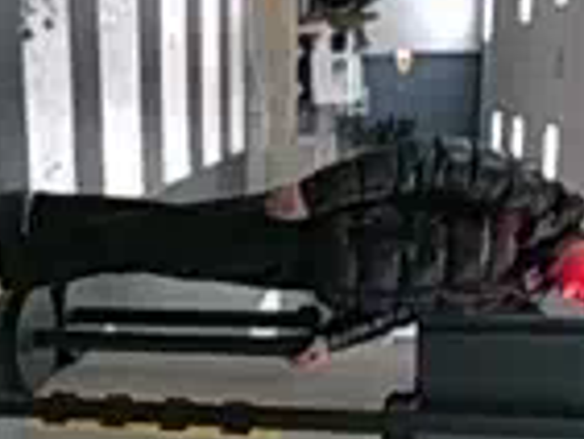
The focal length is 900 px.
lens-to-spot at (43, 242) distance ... 2.50 m.
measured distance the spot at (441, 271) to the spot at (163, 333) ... 0.88 m.
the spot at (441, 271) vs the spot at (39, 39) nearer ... The spot at (441, 271).
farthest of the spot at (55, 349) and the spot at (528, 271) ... The spot at (55, 349).
